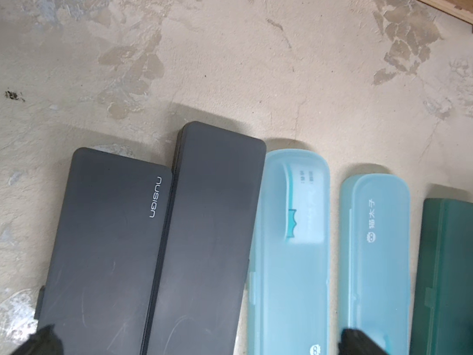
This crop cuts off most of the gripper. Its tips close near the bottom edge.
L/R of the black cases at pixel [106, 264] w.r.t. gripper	left
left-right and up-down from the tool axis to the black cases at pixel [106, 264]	6.4 cm left and 4.7 cm down
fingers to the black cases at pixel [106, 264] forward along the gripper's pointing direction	8.6 cm
